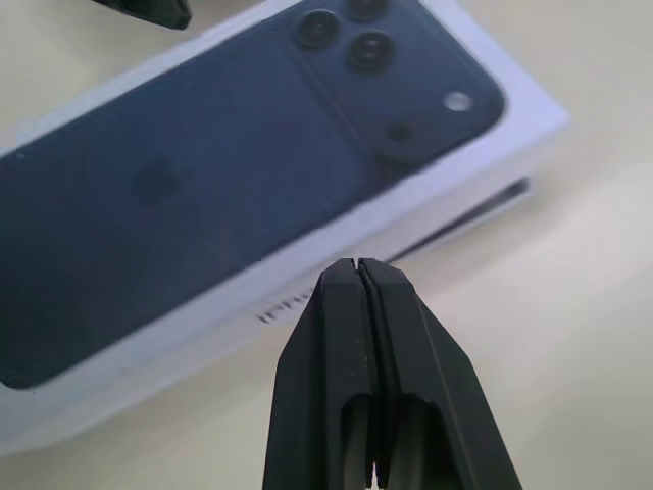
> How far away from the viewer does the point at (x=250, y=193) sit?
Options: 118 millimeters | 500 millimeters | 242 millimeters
118 millimeters
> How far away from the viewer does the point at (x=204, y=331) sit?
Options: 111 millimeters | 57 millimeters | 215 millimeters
111 millimeters
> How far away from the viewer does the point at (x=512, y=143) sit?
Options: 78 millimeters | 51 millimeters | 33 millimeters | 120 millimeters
120 millimeters
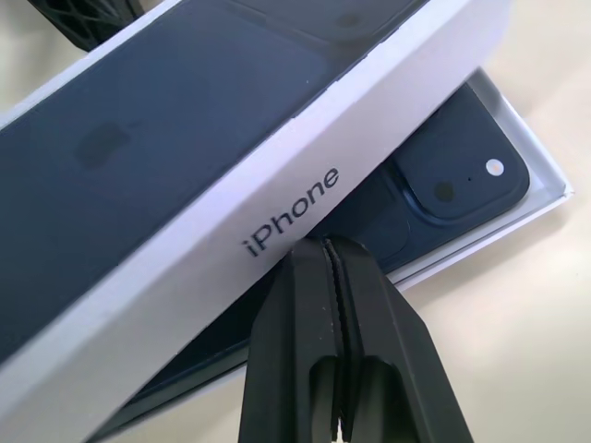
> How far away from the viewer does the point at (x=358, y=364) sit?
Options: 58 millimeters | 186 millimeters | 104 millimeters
58 millimeters
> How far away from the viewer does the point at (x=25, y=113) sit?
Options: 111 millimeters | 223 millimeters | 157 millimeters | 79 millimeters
111 millimeters
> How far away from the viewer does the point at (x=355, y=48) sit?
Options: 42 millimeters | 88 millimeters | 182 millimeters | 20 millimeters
88 millimeters
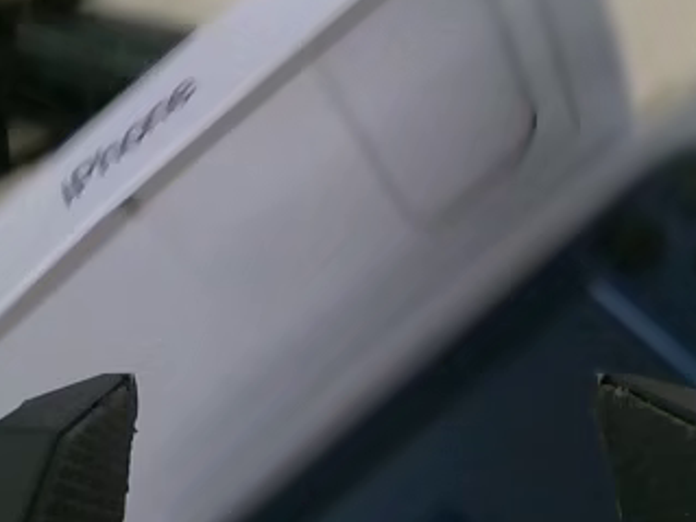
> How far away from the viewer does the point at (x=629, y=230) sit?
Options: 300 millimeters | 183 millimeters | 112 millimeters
183 millimeters
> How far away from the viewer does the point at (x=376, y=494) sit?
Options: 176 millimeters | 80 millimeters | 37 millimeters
176 millimeters
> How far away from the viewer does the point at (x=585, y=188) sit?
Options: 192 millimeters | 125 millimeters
192 millimeters
